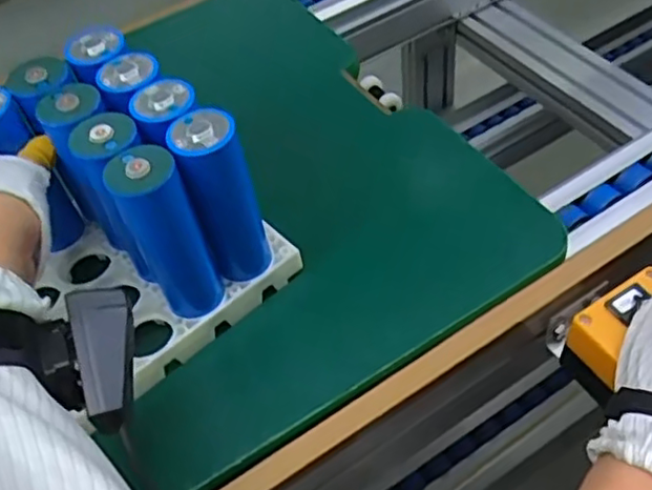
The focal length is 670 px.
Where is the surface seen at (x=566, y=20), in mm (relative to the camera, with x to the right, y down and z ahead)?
(677, -630, 1878)

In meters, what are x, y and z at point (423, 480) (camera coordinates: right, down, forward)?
(0.121, 0.290, 0.816)

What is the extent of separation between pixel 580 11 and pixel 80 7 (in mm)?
1721

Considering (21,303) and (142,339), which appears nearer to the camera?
(21,303)

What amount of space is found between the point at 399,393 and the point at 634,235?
23.5 cm

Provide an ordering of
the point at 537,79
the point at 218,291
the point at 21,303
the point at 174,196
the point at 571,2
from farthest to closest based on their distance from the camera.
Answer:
the point at 571,2 → the point at 537,79 → the point at 218,291 → the point at 174,196 → the point at 21,303

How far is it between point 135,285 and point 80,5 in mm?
2285

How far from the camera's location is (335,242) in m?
0.615

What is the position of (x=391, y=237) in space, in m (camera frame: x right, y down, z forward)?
(0.058, -0.007, 0.598)

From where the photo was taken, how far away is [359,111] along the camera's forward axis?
643 millimetres

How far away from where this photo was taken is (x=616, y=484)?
1.114 ft

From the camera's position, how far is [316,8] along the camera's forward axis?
829 mm

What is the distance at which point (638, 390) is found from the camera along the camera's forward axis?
14.95 inches

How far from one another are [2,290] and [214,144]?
0.142m

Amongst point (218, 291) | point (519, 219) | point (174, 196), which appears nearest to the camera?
point (174, 196)

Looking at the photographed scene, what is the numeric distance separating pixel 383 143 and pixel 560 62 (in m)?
0.368

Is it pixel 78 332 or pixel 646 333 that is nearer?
pixel 78 332

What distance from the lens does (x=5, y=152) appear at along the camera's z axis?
17.35 inches

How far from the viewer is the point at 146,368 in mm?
460

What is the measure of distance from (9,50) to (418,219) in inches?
86.65

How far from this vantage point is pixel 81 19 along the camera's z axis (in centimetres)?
246.1

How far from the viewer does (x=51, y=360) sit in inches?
13.01

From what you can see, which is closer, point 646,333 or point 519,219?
point 646,333
